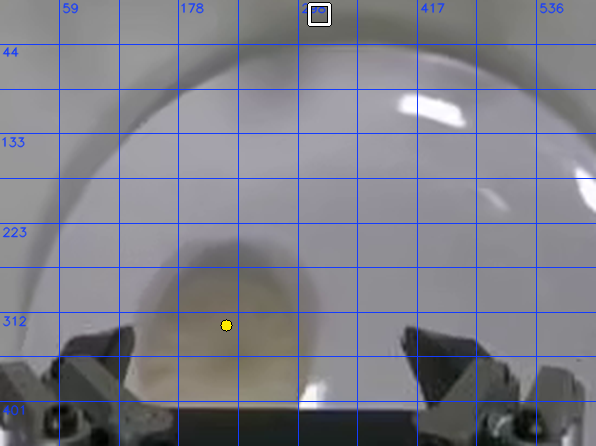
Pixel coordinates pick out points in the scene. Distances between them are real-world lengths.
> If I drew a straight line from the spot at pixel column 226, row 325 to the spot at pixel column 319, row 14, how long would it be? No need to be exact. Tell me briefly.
Approximately 0.16 m.
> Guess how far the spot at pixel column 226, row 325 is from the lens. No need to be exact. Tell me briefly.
Approximately 0.34 m.
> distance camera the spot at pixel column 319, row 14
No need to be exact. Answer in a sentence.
I'd say 0.35 m.
